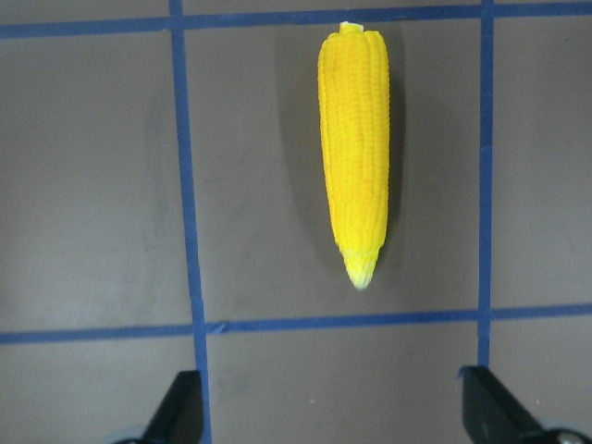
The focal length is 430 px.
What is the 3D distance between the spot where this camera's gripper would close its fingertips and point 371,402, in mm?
232

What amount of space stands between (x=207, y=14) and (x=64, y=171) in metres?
0.163

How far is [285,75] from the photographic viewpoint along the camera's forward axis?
326 millimetres

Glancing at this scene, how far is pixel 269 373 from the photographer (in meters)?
0.360

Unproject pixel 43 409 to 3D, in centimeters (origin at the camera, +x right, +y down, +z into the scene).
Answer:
(-21.4, 15.7, 36.0)

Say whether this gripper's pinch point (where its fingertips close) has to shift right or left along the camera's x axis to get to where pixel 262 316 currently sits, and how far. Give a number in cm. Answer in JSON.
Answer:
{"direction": "left", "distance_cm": 4.1}

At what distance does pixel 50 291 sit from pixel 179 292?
0.104 metres

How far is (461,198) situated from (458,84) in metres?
0.088

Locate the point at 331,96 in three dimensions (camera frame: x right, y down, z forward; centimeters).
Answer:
(2.3, -8.5, 28.9)

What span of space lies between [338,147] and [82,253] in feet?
0.718

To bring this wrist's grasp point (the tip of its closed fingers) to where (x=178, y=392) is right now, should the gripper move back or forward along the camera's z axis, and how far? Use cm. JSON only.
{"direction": "back", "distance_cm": 3.2}

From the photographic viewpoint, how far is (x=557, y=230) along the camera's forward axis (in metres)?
0.348

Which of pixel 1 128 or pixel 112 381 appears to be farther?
pixel 112 381

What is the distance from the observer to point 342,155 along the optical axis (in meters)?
0.294

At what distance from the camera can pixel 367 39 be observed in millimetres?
285

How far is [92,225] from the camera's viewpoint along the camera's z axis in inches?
13.38

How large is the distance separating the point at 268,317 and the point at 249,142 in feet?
0.467

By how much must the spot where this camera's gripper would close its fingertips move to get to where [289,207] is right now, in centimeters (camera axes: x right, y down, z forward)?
(-1.9, -7.0, 18.1)

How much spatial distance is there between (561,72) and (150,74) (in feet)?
1.031

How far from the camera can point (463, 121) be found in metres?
0.333

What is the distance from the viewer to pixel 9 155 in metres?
0.331

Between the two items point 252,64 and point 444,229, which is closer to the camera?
point 252,64

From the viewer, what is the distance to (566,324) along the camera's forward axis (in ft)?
1.179

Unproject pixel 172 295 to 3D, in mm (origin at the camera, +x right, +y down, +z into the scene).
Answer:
(-101, 59, 349)
